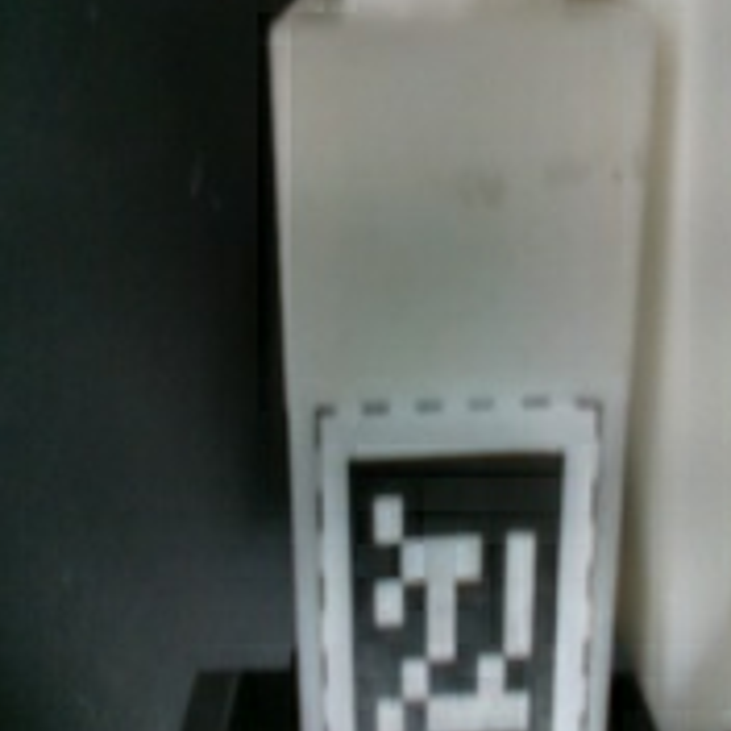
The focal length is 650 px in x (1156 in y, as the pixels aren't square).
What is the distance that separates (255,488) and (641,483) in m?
0.05

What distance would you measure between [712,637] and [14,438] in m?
0.08

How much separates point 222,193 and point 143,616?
0.04 meters

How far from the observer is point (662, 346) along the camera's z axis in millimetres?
61

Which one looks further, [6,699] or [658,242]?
[6,699]

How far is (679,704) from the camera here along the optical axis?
0.216 ft

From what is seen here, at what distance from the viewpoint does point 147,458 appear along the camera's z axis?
0.288ft

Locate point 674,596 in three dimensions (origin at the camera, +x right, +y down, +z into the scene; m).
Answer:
(0.031, 0.013, 0.064)

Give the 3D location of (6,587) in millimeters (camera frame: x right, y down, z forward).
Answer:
(-48, 17, 91)

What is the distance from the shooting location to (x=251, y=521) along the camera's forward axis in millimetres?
90

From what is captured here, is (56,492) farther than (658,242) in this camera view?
Yes

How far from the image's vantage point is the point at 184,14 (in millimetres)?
77

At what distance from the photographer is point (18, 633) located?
92 mm

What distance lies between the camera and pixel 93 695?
3.72 inches

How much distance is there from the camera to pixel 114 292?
0.08 m

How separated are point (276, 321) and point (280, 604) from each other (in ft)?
0.08

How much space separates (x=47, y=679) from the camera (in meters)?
0.09

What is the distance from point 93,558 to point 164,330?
0.02 metres

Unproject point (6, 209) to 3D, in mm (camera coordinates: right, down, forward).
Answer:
(-43, -10, 81)
